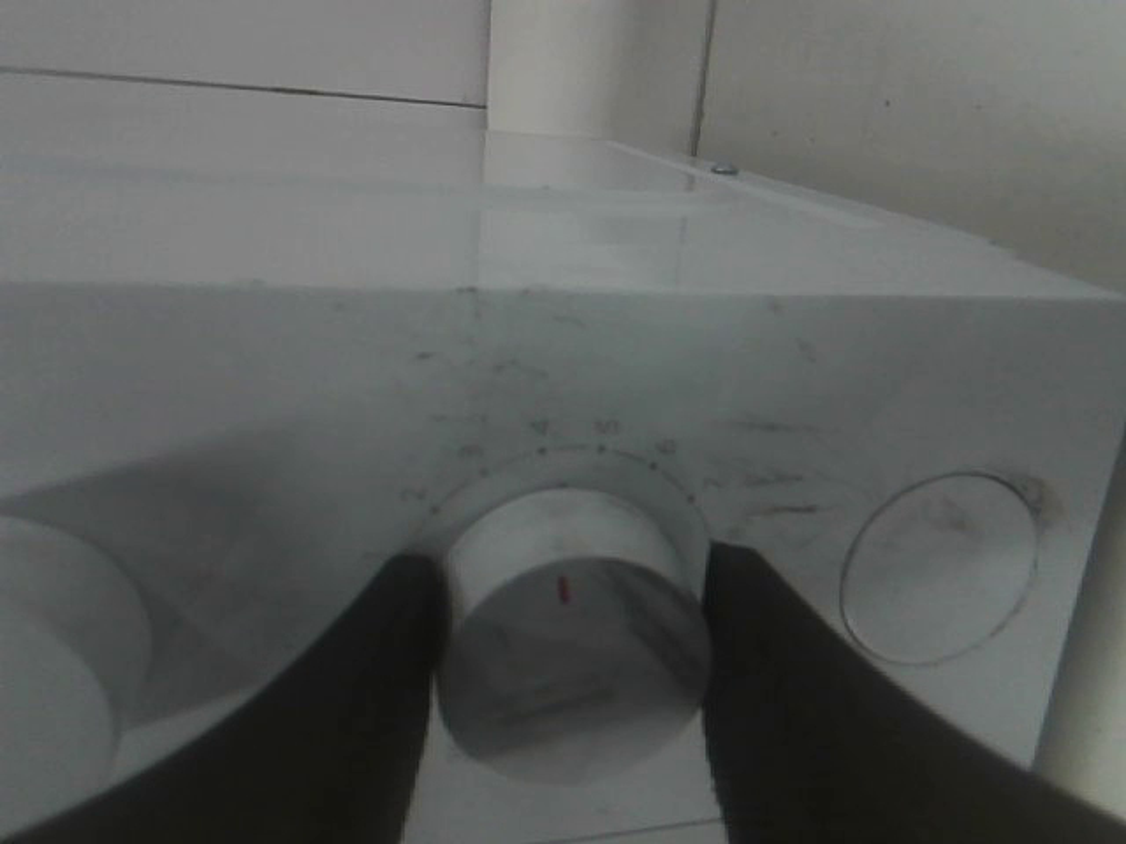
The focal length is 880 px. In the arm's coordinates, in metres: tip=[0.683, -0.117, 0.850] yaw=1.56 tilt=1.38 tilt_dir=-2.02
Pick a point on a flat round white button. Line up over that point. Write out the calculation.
Flat round white button: at (935, 568)
Where the gripper would land: (563, 617)
Gap right in the picture ≈ -0.007 m, after correcting for the viewing angle (in raw pixels, the point is right of the landing spot)
Gap up in the picture ≈ 0.005 m
Picture right, in the arm's axes = (cos(yaw), sin(yaw)) = (cos(1.56), sin(1.56)) = (0.011, 1.000)
Picture up, in the arm's axes = (-sin(yaw), cos(yaw)) = (-1.000, 0.011)
Move = gap right × picture right + gap up × picture up = -0.007 × (0.011, 1.000) + 0.005 × (-1.000, 0.011) = (-0.005, -0.007) m
Goal = tip + move = (0.683, -0.117) + (-0.005, -0.007) = (0.678, -0.124) m
Distance to move = √((-0.005)² + (-0.007)²) = 0.009 m
Lined up before the move (within 0.02 m)? 0.009 < 0.02, so yes
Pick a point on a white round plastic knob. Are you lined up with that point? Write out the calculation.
White round plastic knob: at (574, 676)
Where the gripper would land: (563, 617)
Gap right in the picture ≈ 0.010 m
Gap up in the picture ≈ -0.005 m
Picture right, in the arm's axes = (cos(yaw), sin(yaw)) = (cos(1.56), sin(1.56)) = (0.011, 1.000)
Picture up, in the arm's axes = (-sin(yaw), cos(yaw)) = (-1.000, 0.011)
Move = gap right × picture right + gap up × picture up = 0.010 × (0.011, 1.000) + (-0.005) × (-1.000, 0.011) = (0.005, 0.010) m
Goal = tip + move = (0.683, -0.117) + (0.005, 0.010) = (0.688, -0.107) m
Distance to move = √(0.005² + 0.010²) = 0.011 m
Lined up (within 0.02 m)? 0.011 < 0.02, so yes
